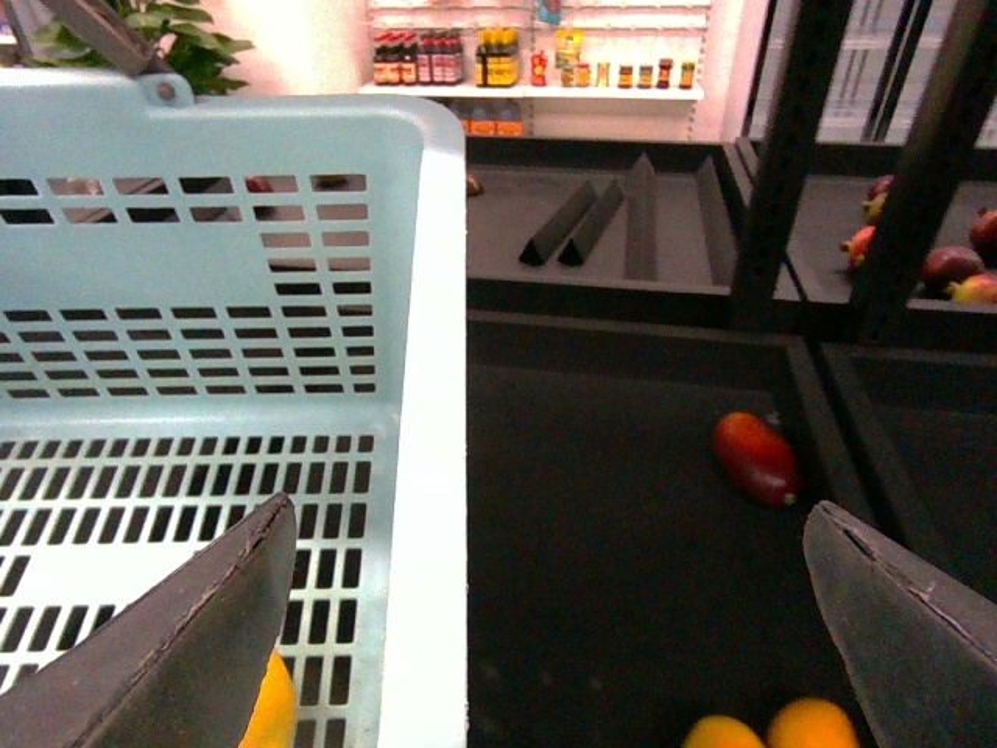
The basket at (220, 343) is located 28.1 centimeters from the end effector's fingertips.
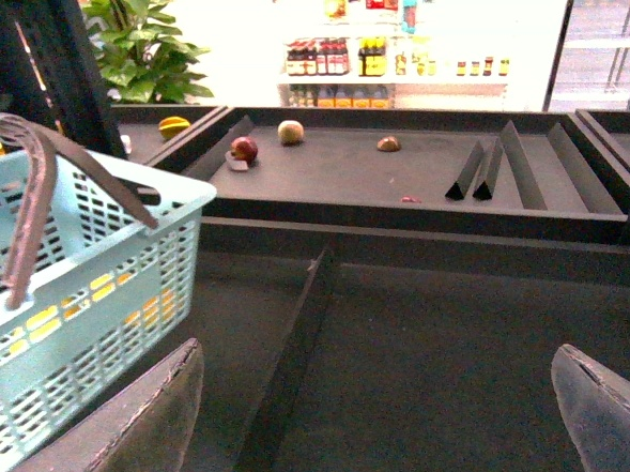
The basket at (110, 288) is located 37.3 centimeters from the end effector's fingertips.
